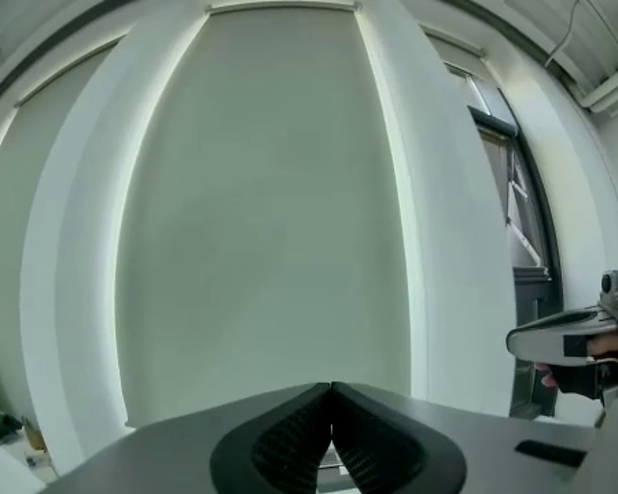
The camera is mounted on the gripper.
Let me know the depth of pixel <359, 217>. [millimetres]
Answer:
Approximately 541 millimetres.
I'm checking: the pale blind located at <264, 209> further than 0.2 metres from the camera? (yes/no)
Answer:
Yes
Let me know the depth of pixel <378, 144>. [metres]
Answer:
Around 0.596 metres.
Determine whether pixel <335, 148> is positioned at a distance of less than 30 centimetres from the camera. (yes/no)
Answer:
No
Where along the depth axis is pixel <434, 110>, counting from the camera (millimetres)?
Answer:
Roughly 428 millimetres from the viewpoint.
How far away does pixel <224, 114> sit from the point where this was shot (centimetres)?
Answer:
About 61.0 centimetres.
